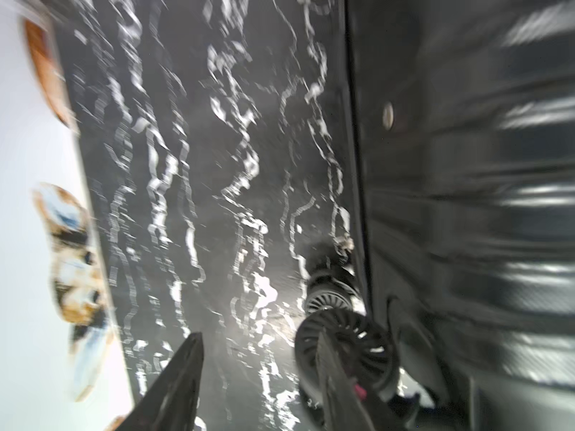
### Let me know the depth of the spot at column 308, row 61. I need it in inches.
10.8

### Depth to the spot at column 329, row 358, please. I need it in inches.
3.3

### How far are the spot at column 367, row 390 and the spot at column 318, row 280 from each other? I need it in inches.
8.6

### The spot at column 272, row 35 and the spot at column 137, row 329: how much farther off is the second one? I need it in inches.
2.5

### Distance from the spot at column 272, row 35 to the spot at column 298, row 106? I need it in inches.
3.2

### farther from camera: the spot at column 367, row 390 or the spot at column 318, row 280?
spot at column 318, row 280

### depth of the spot at column 298, row 106
I need it in inches.
11.1

